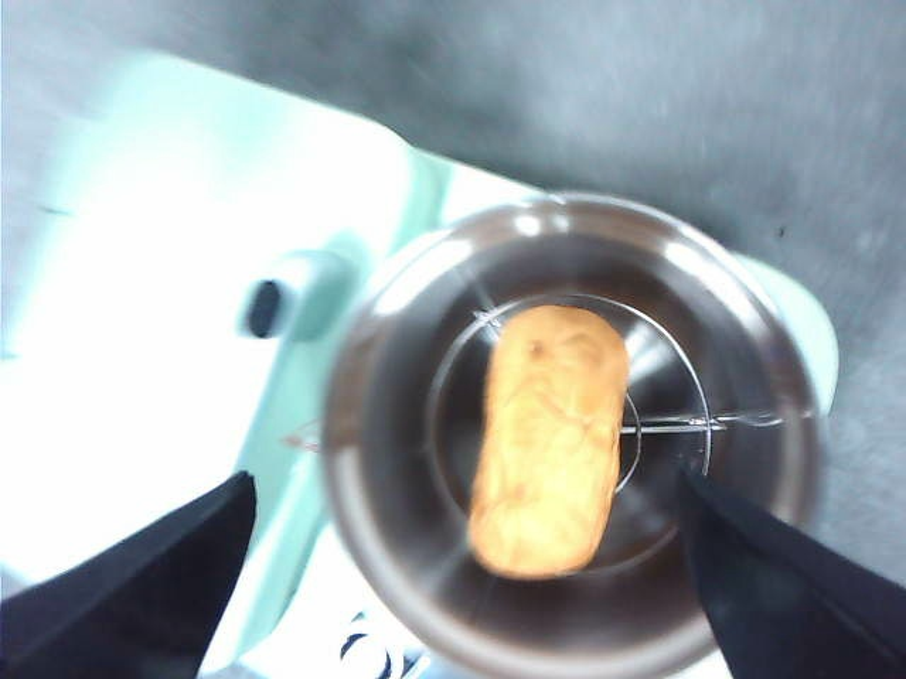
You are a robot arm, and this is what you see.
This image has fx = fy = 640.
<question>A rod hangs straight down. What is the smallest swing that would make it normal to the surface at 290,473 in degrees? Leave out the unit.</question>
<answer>55</answer>
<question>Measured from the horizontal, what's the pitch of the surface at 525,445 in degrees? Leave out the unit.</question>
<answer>2</answer>
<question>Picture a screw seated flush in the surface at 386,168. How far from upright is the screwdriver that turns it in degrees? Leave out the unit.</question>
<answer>2</answer>
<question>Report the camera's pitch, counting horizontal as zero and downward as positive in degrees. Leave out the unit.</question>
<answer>76</answer>
